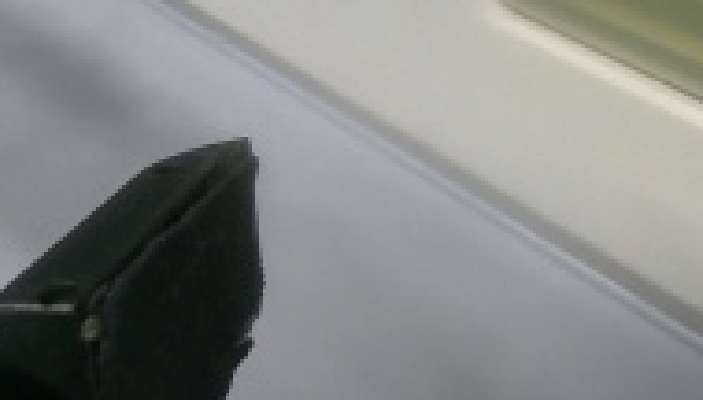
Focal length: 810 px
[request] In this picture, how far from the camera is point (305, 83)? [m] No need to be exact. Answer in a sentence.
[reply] The z-distance from the camera to point (305, 83) is 0.25 metres.
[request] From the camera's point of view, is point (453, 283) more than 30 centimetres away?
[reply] no
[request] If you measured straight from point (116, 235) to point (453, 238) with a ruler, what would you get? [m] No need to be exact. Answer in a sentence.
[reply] Point (116, 235) and point (453, 238) sit about 0.15 metres from each other.
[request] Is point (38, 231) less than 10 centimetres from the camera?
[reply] no
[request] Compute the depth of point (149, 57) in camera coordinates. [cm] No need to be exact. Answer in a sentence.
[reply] Seen from the camera, point (149, 57) lies at a depth of 28 centimetres.
